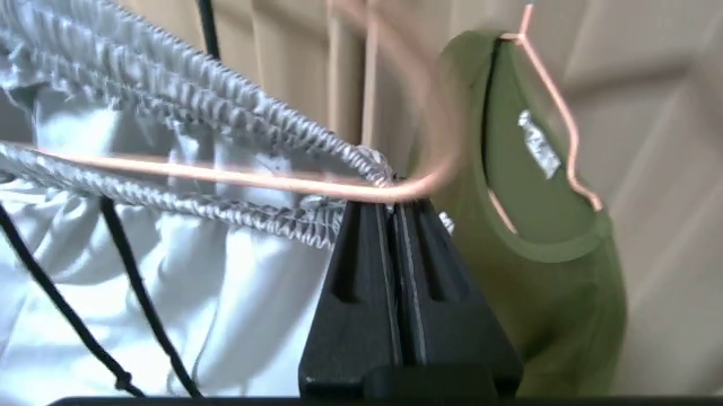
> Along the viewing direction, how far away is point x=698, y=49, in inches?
approx. 15.4 in
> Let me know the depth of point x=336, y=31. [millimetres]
approx. 555 mm
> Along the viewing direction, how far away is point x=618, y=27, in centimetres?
approx. 39.4 cm
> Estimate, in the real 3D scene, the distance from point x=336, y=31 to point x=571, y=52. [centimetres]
approx. 32.3 cm
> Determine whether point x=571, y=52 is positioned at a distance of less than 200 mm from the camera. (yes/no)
no
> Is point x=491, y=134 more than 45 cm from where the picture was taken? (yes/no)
no
